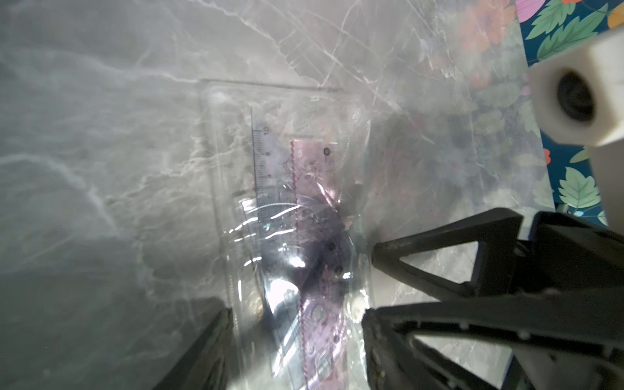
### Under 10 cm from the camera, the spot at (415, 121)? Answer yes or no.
No.

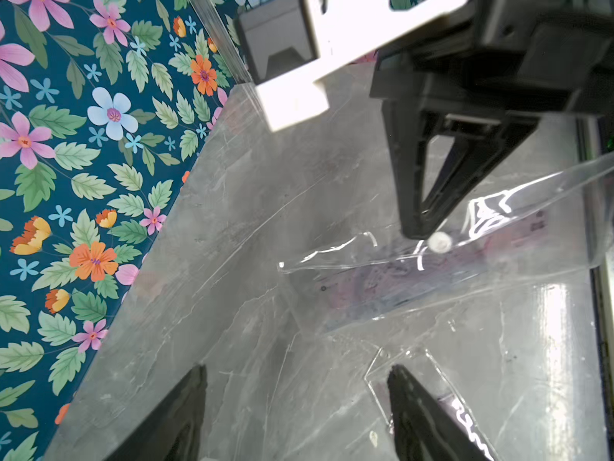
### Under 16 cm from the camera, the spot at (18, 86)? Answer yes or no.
No.

